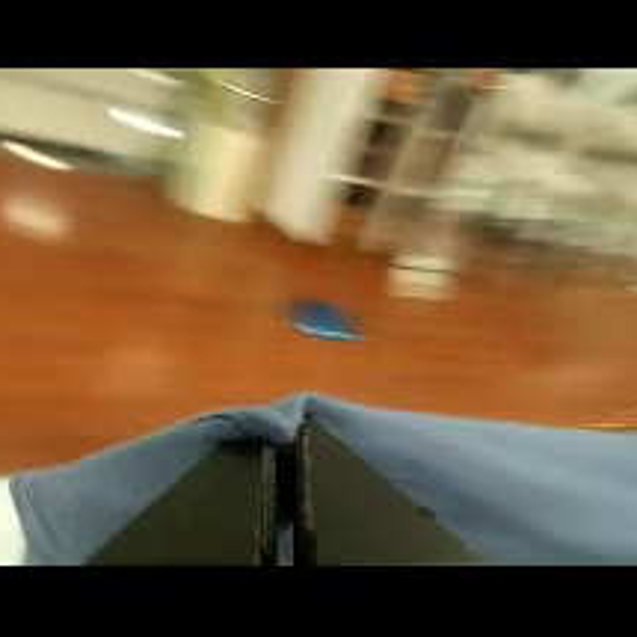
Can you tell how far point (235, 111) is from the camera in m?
0.646

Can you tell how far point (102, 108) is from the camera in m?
0.652

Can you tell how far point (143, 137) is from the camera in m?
0.682

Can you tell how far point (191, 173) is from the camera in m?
0.671

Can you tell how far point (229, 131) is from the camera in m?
0.647

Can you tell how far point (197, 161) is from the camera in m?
0.664

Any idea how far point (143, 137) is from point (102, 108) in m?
0.047

